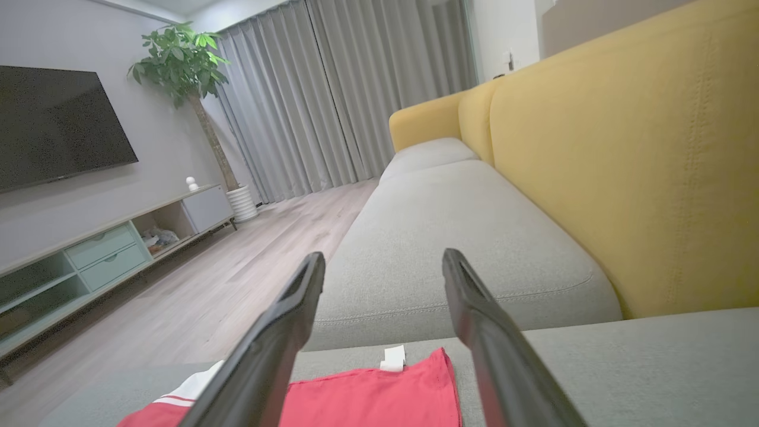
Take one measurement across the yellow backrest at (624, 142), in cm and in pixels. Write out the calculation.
Actual size ≈ 44.2 cm
Edges: (624, 29), (624, 311)
Apparent size = 311 - 29 = 282 px
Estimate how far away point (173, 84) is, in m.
2.560
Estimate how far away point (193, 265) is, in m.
2.205
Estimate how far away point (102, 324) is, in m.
1.642
